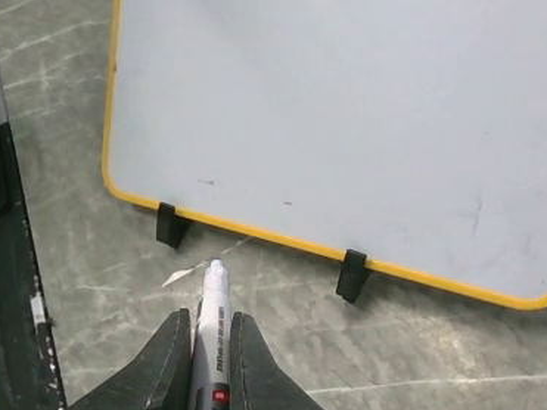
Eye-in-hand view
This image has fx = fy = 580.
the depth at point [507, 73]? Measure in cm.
32.3
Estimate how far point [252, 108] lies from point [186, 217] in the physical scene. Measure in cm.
9.7
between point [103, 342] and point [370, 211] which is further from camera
point [103, 342]
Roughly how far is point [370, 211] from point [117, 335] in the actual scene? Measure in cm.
21.4
